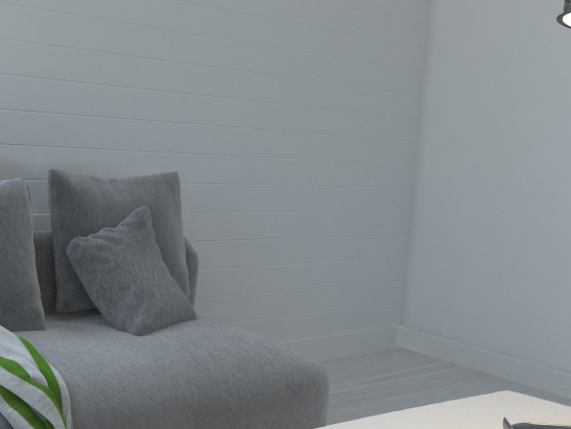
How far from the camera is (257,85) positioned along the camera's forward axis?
490 centimetres

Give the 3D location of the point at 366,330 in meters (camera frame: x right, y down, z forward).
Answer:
(0.50, 0.71, 5.71)

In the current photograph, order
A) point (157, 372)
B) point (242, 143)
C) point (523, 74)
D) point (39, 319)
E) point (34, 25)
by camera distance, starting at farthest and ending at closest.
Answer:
point (523, 74), point (242, 143), point (34, 25), point (39, 319), point (157, 372)

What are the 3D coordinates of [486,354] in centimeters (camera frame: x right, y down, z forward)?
(118, 82, 540)

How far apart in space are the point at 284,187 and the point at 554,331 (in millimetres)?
1700

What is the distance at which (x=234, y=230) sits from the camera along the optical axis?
493cm

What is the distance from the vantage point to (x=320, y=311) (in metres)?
5.44

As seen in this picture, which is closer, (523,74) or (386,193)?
(523,74)

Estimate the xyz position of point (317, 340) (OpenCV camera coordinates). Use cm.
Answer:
(19, 73, 542)

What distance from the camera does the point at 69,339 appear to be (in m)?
3.35

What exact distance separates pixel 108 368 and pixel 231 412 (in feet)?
1.46

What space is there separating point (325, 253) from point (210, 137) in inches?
43.0

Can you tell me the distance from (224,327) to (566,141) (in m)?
2.37

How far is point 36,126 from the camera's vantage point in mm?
4108

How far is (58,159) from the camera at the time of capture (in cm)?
420

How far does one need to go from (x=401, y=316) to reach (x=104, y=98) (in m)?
2.55

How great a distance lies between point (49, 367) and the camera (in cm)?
297

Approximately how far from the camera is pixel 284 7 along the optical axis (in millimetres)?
4950

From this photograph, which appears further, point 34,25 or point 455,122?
point 455,122

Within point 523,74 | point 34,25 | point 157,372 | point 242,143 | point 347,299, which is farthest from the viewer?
point 347,299

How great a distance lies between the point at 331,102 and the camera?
208 inches

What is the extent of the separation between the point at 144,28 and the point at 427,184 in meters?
2.17
